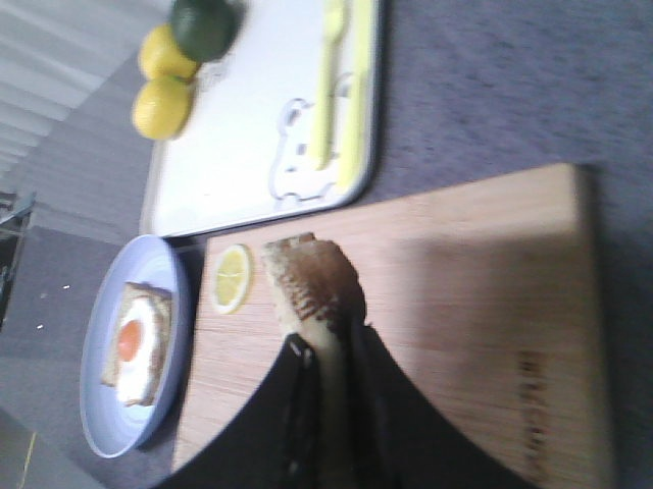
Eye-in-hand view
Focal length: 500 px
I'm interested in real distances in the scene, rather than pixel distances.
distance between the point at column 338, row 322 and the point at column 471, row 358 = 14.7 centimetres.
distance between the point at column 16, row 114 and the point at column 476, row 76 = 116.9 centimetres.
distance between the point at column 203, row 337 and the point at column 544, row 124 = 30.6 centimetres.
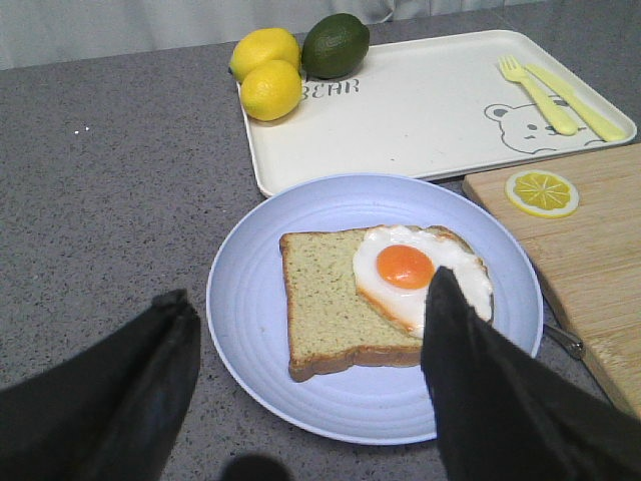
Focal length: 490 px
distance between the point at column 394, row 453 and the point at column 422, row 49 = 51.8 centimetres.
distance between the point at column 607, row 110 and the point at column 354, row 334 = 39.0 centimetres.
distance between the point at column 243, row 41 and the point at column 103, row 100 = 18.2 centimetres.
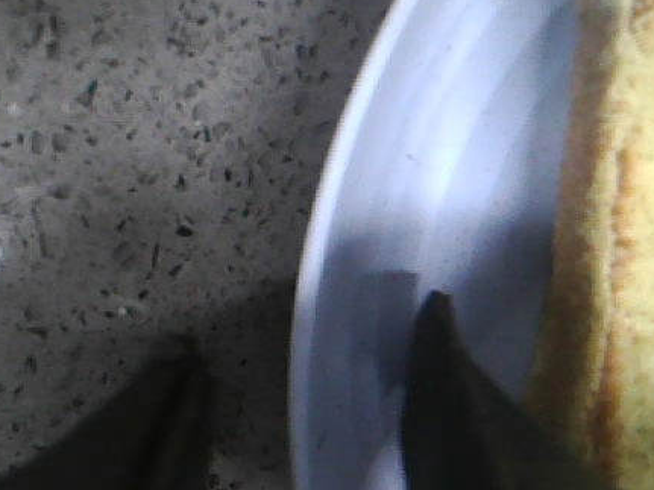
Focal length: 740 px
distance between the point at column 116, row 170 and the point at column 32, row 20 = 2.6 centimetres.
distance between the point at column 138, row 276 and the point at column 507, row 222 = 6.7 centimetres.
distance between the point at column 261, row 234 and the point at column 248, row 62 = 3.0 centimetres.
